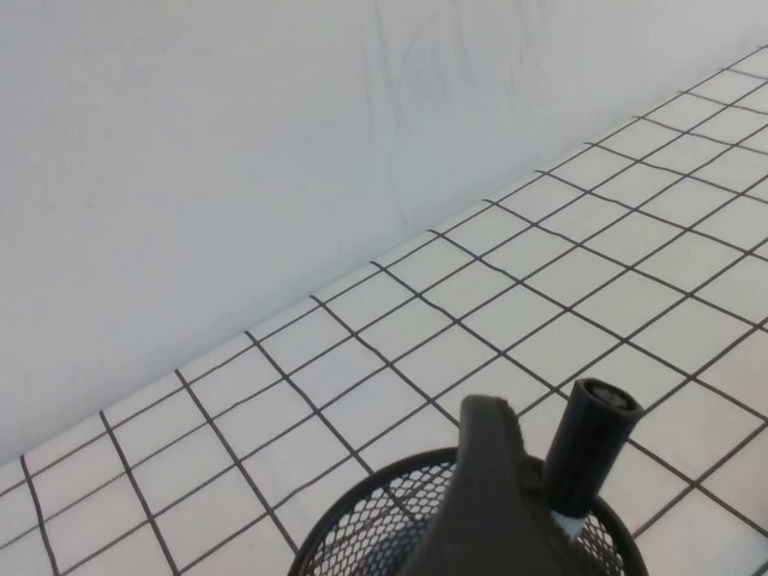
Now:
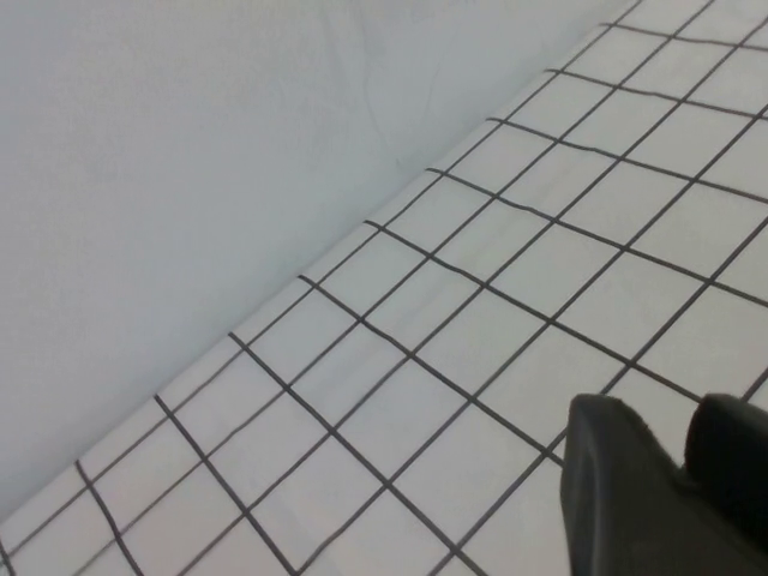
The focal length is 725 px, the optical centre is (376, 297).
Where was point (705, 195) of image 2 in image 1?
[636, 278]
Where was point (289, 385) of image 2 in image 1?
[288, 375]
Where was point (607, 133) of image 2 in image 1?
[573, 224]
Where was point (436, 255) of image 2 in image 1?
[423, 294]
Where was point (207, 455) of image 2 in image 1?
[212, 418]
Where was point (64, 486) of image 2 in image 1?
[87, 429]
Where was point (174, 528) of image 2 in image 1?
[177, 468]
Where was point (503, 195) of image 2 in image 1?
[484, 257]
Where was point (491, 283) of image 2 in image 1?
[462, 321]
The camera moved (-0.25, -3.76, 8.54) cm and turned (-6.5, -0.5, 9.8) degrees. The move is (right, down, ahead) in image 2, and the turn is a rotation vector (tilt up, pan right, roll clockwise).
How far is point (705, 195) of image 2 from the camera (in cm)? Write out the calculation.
Match in image 1: (636, 278)
Lens distortion: small
With the camera's turn undone = (636, 278) rotated by (6.5, 0.5, -9.8) degrees = (632, 150)
Parallax in x = 632 − 705 = -73 px
Pixels from centre = 632 − 376 = 256 px
Depth = (focal length × move right − pixels from centre × move ahead) / parallax = (725 × (-0.25) − 256 × 8.54) / (-73) = (-181.25 − 2186.24) / (-73) = -2367.49 / (-73) = 32.4 cm
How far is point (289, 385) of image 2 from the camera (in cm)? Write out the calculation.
Match in image 1: (288, 375)
Lens distortion: small
With the camera's turn undone = (288, 375) rotated by (6.5, 0.5, -9.8) degrees = (302, 306)
Parallax in y = 306 − 385 = -79 px
Pixels from centre = 306 − 297 = 9 px
Depth = (focal length × move down − pixels from centre × move ahead) / parallax = (725 × (-3.76) − 9 × 8.54) / (-79) = (-2726 − 76.86) / (-79) = -2802.86 / (-79) = 35.5 cm
